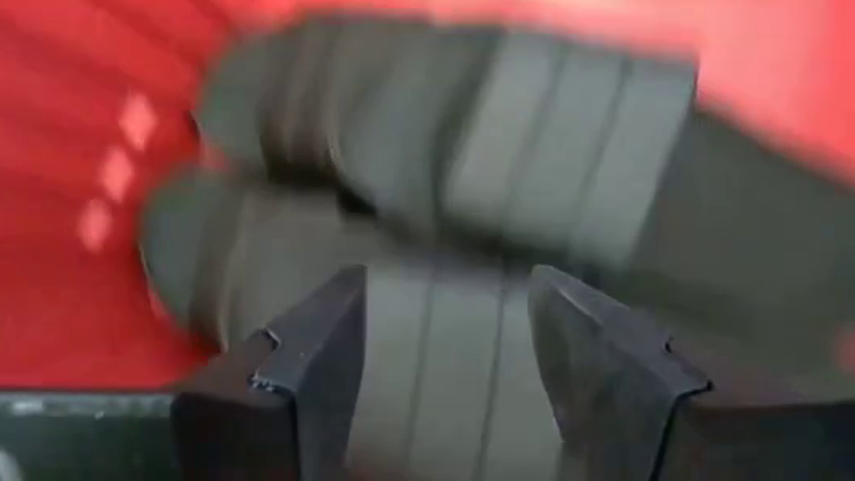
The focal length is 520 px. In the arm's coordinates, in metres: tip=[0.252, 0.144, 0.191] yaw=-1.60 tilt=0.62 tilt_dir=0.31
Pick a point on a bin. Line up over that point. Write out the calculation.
Bin: at (67, 8)
Going straight down, the gripper lands at: (502, 309)
Error right in the picture ≈ -0.169 m
Error up in the picture ≈ 0.123 m
Picture right, in the arm's axes = (cos(yaw), sin(yaw)) = (cos(-1.60), sin(-1.60)) = (-0.029, -1.000)
Picture up, in the arm's axes = (-sin(yaw), cos(yaw)) = (1.000, -0.029)
Move = error right · picture right + error up · picture up = -0.169 · (-0.029, -1.000) + 0.123 · (1.000, -0.029) = (0.128, 0.165) m
New position = tip + move = (0.252, 0.144) + (0.128, 0.165) = (0.380, 0.309) m
Length of the move = √(0.128² + 0.165²) = 0.209 m
Already lined up (within 0.02 m)? 0.209 ≥ 0.02, so no
